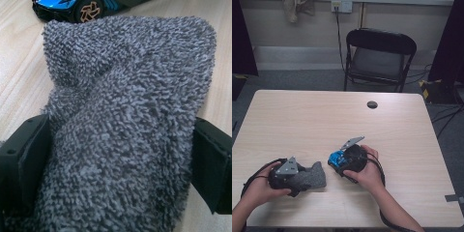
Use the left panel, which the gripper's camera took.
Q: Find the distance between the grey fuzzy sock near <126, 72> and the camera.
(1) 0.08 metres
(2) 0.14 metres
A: 1
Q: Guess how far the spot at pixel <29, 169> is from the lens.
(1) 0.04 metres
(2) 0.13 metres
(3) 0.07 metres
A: 3
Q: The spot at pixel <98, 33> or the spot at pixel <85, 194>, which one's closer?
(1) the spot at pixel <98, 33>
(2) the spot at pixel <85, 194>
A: 2
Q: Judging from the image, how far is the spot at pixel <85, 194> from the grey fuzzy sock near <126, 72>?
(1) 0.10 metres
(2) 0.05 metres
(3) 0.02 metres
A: 2
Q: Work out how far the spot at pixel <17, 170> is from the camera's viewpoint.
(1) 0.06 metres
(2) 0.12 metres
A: 1
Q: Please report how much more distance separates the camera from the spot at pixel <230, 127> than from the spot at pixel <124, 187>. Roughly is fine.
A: 0.06 metres
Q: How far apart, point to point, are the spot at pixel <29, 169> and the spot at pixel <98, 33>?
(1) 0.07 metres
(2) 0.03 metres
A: 1
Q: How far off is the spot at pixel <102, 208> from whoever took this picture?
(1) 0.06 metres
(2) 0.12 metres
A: 1
